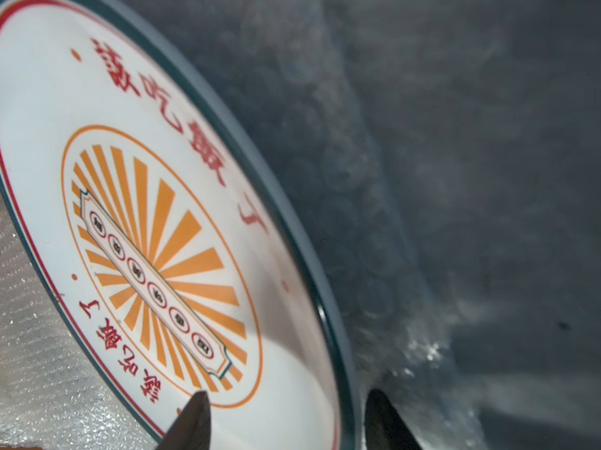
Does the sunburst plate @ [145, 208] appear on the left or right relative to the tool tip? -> left
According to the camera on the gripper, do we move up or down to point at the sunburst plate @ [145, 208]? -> up
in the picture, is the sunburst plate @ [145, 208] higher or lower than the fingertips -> higher
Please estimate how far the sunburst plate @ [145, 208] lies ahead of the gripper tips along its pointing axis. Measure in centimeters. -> about 4.7 centimeters
